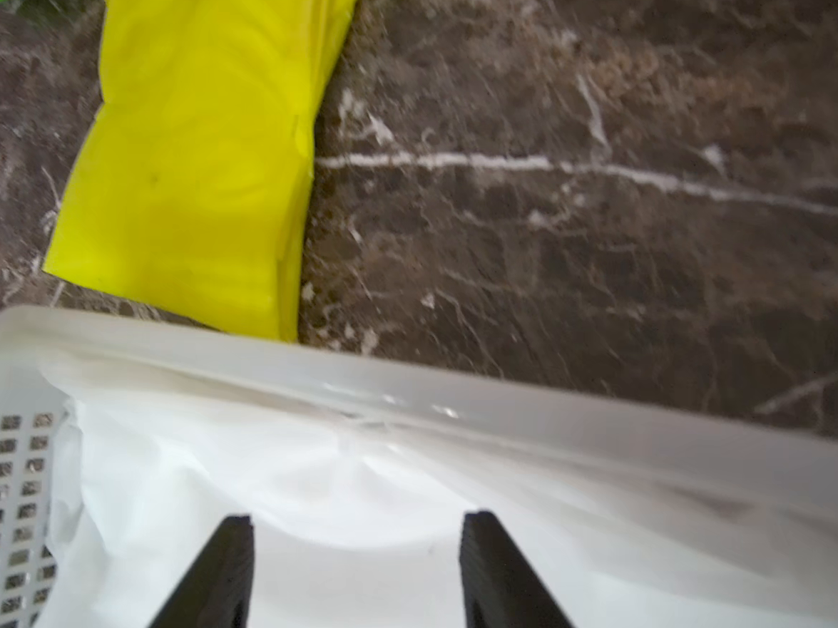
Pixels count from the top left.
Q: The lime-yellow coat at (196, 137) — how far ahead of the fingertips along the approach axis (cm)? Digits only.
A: 21.6
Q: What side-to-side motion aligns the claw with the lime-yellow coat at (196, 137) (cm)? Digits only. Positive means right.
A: -9.1
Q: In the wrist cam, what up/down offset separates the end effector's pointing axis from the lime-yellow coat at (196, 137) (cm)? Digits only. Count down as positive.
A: -2.8
